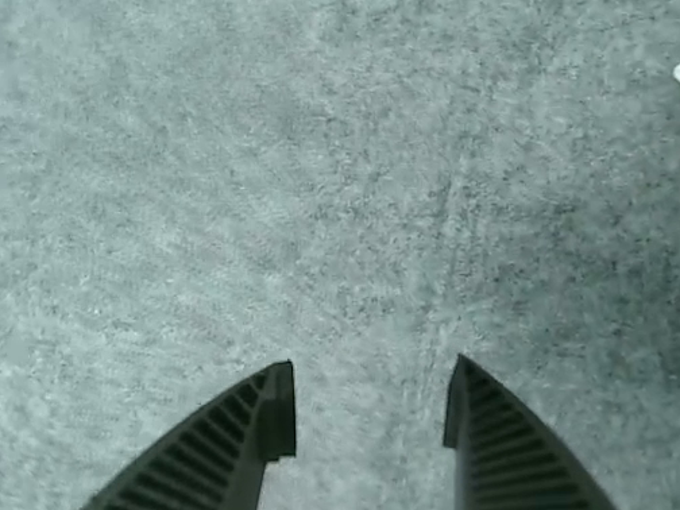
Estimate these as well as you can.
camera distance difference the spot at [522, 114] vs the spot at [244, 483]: 11.9 centimetres.
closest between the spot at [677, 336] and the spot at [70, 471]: The spot at [677, 336].
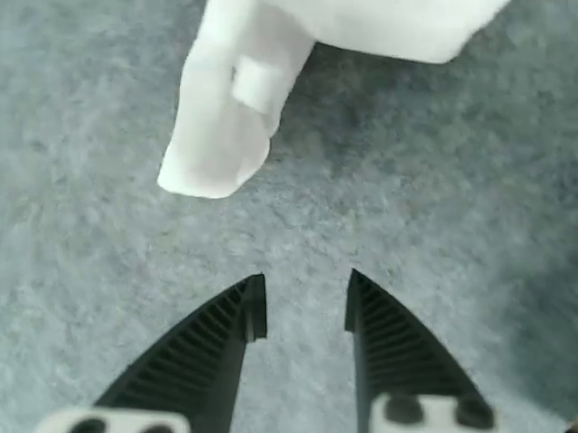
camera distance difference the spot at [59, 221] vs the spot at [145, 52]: 2.8 centimetres.
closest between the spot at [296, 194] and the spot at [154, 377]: The spot at [154, 377].
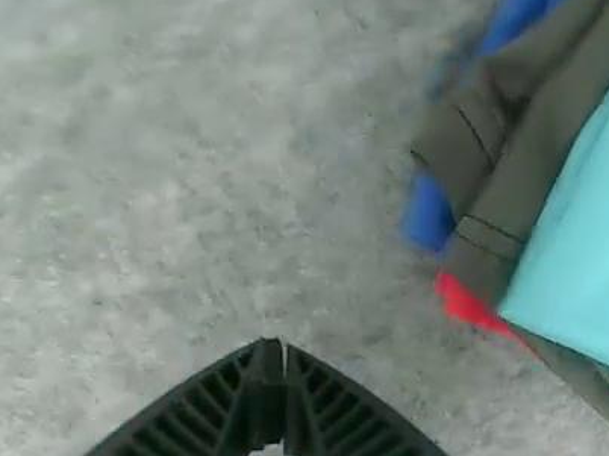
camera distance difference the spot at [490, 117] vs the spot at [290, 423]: 9.3 centimetres.
